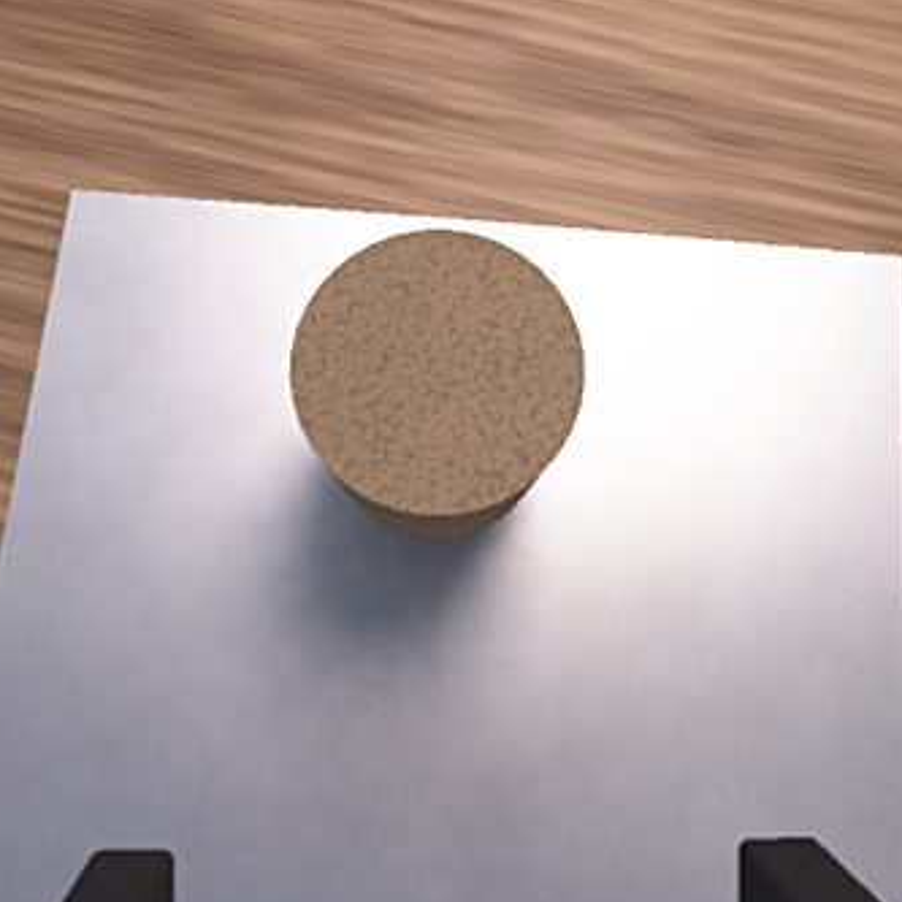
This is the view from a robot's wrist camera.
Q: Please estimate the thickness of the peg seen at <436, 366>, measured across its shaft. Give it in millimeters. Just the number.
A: 47
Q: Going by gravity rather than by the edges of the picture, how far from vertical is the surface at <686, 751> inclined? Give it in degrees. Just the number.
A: 90
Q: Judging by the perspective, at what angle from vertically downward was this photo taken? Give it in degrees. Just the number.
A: 10
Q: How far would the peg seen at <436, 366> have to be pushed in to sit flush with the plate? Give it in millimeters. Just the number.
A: 56
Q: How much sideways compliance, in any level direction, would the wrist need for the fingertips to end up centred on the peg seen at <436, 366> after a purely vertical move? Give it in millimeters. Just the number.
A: 67
